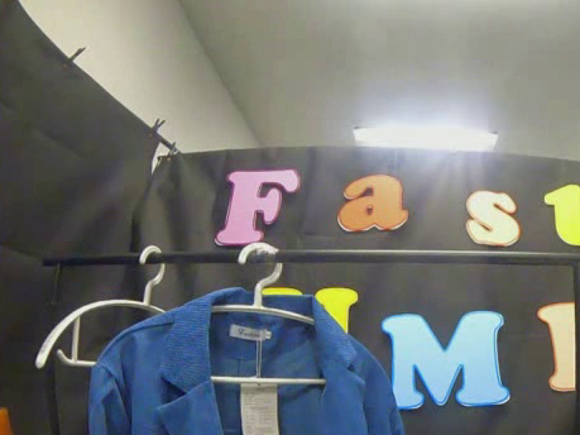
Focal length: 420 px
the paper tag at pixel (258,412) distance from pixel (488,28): 236.3 centimeters
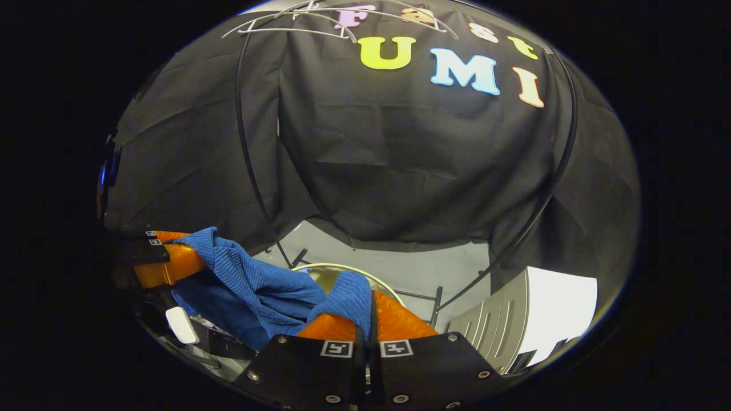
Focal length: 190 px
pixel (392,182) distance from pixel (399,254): 43.5 centimeters
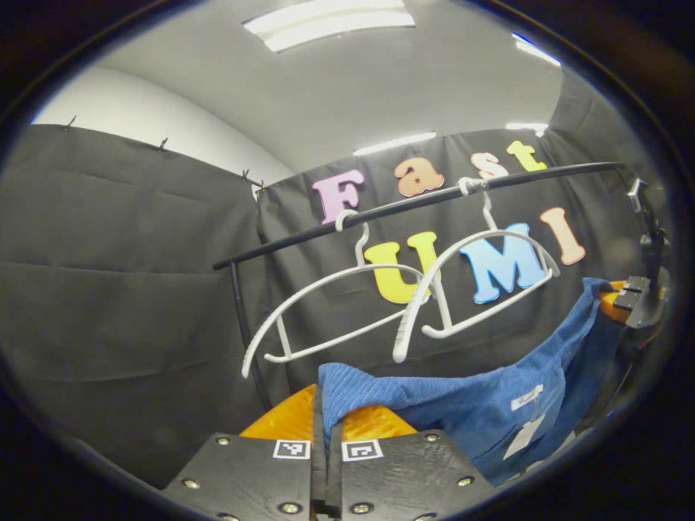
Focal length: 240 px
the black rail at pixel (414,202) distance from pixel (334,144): 268.2 centimeters
